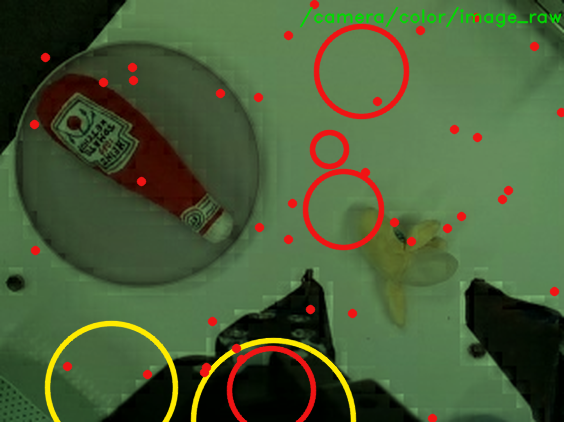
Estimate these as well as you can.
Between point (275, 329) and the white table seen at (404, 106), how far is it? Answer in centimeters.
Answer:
47 cm
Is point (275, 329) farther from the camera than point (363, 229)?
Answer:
No
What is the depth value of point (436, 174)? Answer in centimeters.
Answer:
56 cm
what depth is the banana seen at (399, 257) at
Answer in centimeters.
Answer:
55 cm
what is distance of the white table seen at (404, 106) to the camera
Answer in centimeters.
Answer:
56 cm
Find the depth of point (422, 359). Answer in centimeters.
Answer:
56 cm
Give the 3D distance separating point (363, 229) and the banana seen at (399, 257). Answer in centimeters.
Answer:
5 cm
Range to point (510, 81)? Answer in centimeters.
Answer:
55 cm
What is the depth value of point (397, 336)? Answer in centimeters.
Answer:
56 cm
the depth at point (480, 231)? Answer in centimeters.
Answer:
56 cm
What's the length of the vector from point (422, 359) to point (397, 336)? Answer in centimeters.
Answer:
3 cm
